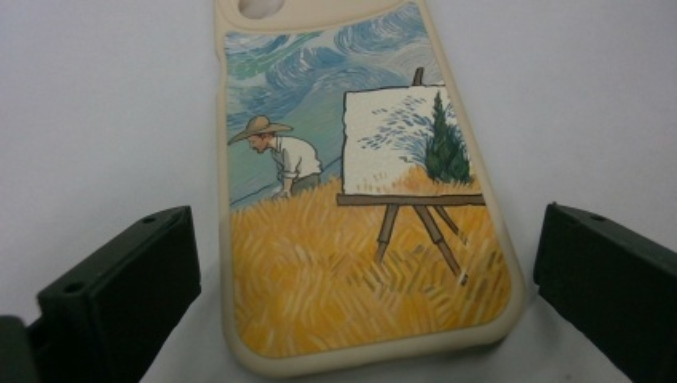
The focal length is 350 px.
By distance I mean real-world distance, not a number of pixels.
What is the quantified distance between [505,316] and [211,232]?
0.302ft

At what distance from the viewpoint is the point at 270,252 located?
0.098m

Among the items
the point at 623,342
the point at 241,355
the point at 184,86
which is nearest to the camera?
the point at 623,342

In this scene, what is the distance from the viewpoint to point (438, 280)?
9.4 cm

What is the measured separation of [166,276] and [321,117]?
0.220 ft

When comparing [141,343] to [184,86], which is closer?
[141,343]

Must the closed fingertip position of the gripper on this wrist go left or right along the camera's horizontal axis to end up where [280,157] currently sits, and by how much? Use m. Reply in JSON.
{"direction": "left", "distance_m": 0.028}

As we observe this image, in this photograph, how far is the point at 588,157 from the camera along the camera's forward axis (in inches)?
4.61

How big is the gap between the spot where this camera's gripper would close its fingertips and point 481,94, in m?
0.064

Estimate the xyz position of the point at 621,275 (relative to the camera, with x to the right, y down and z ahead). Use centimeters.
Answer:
(5.2, 1.5, 6.3)

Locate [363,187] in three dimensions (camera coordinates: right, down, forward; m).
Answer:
(0.007, -0.001, 0.105)

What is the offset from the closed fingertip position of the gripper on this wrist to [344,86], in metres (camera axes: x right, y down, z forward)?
(-0.008, -0.043, 0.005)

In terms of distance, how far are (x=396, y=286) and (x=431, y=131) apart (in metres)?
0.050

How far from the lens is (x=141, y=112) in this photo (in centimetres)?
13.6

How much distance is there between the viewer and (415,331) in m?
0.090

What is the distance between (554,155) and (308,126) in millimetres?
84

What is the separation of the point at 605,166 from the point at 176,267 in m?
0.134

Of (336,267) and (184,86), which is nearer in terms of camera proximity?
(336,267)

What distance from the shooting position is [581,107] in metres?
0.125

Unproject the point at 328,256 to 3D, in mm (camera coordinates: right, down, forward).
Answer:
(-3, 18, 97)

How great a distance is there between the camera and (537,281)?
0.092 m

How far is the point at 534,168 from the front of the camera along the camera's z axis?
11.7cm

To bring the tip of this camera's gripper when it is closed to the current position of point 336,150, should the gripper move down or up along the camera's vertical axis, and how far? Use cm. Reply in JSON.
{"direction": "up", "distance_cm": 2.0}

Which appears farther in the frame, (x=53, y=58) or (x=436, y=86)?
(x=53, y=58)

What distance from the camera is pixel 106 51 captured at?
14.9 cm

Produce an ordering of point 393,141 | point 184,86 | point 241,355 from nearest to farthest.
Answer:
point 241,355 < point 393,141 < point 184,86

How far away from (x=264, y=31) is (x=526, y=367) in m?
0.140
